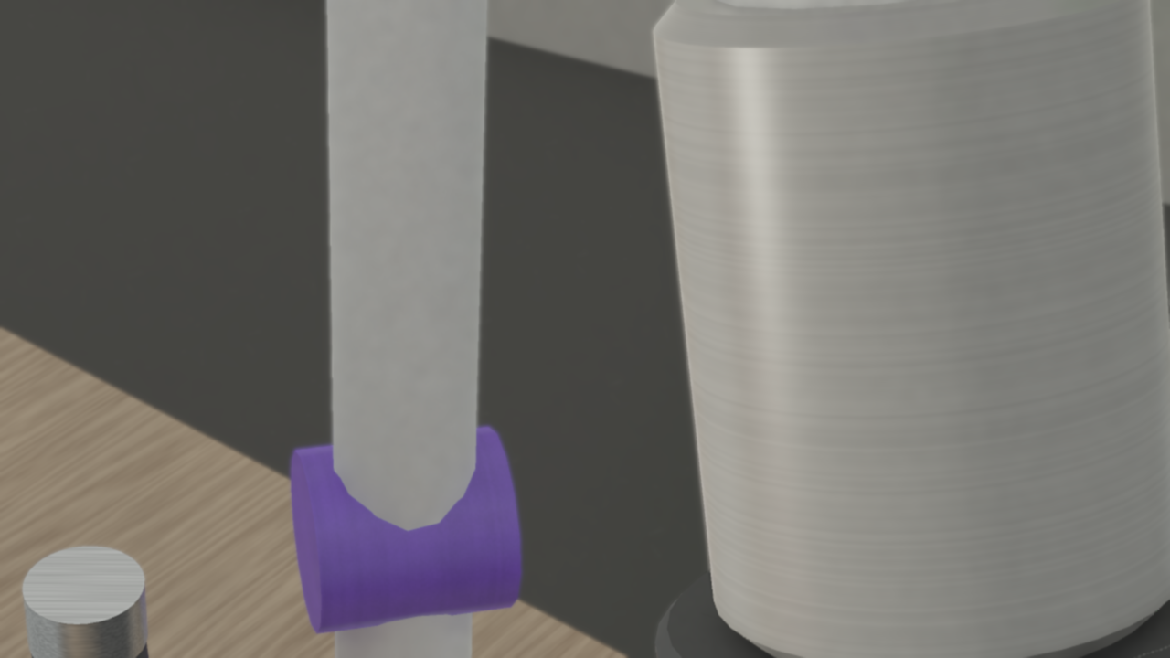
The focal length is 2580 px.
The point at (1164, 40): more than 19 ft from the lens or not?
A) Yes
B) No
B
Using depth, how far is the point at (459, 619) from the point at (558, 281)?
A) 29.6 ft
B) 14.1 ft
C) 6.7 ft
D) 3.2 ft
C
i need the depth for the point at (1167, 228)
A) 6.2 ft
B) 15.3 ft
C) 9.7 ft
C
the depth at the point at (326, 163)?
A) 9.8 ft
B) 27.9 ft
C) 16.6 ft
A
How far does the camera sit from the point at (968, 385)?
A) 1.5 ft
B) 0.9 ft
B
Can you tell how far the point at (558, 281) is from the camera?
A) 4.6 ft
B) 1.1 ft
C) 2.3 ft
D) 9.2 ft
D
